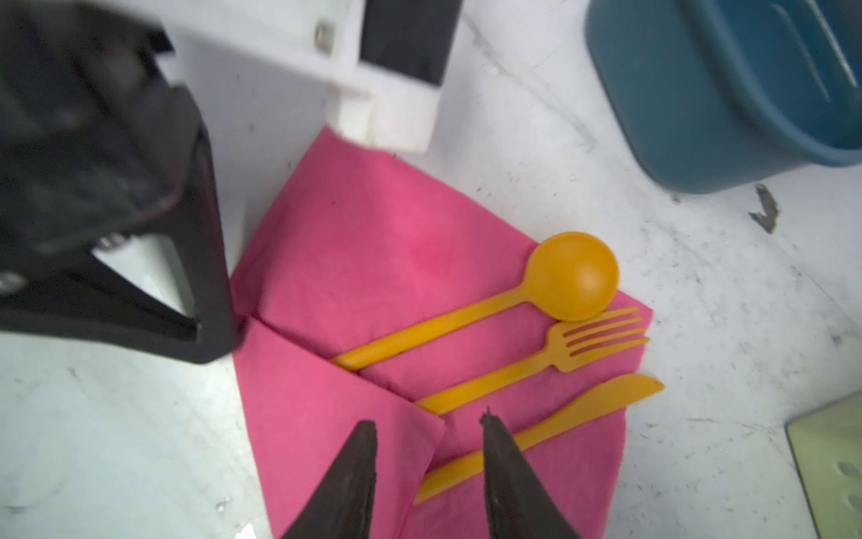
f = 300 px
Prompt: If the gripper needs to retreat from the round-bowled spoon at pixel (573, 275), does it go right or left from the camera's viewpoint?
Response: Left

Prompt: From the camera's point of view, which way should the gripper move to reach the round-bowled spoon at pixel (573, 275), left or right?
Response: Right

